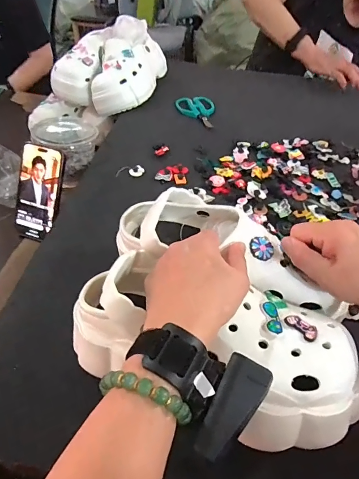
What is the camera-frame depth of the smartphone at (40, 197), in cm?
61.3
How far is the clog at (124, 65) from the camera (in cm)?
79.6
